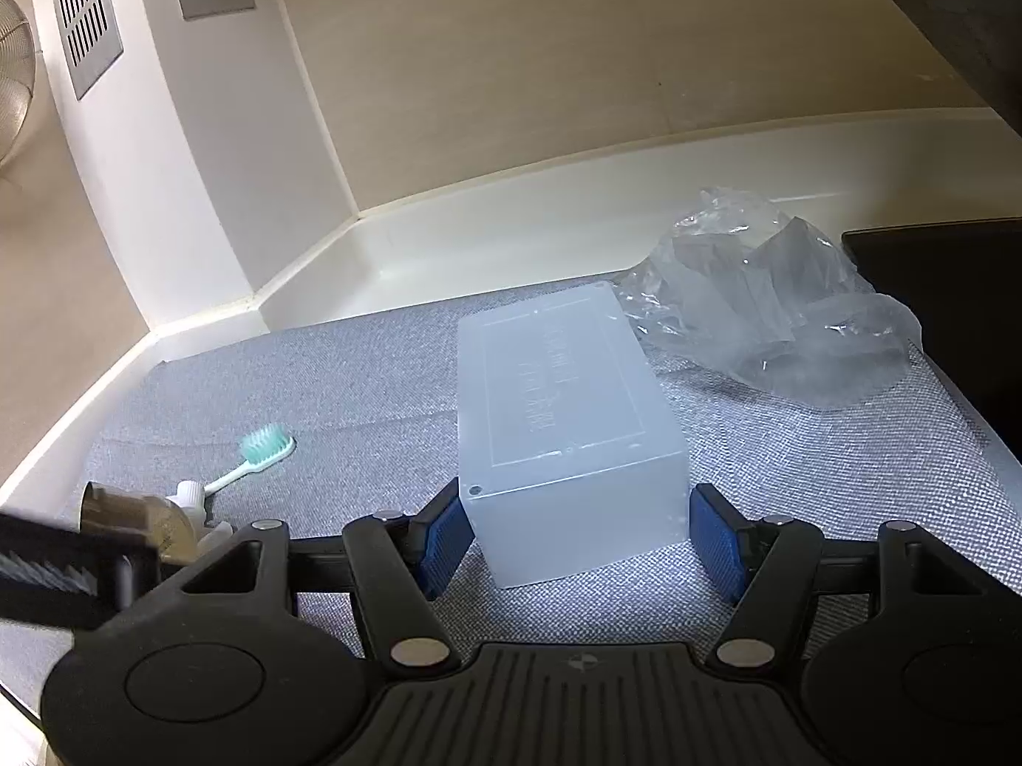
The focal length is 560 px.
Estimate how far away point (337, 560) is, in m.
0.09
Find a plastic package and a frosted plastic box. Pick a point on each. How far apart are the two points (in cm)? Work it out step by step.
Plastic package: pixel (839, 334), depth ≈ 16.0 cm
Frosted plastic box: pixel (572, 441), depth ≈ 12.9 cm
Difference in the image plane ≈ 8.6 cm
Depth difference = 16.0 - 12.9 = 3.1 cm
Distance = √(difference in the image plane² + depth difference²) = √(8.6² + 3.1²) = 9.1 cm
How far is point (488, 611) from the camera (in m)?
0.13
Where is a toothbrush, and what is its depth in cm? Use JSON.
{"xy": [267, 444], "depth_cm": 23.7}
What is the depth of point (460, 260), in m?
0.42
